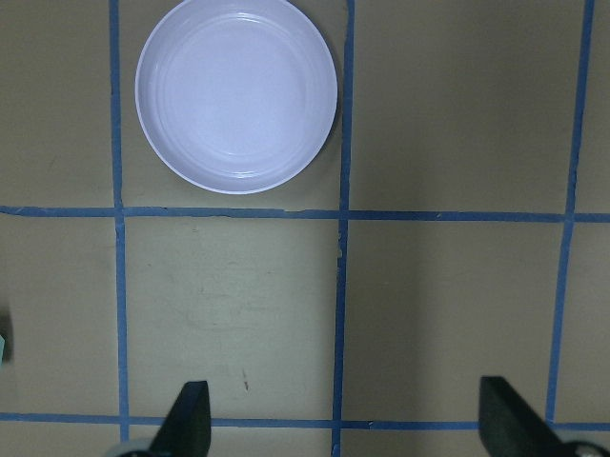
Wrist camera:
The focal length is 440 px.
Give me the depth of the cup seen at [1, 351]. about 49.1 cm
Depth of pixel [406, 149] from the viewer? about 47.0 cm
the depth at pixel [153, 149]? about 44.4 cm
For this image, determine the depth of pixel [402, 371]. about 49.8 cm
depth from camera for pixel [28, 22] about 45.7 cm
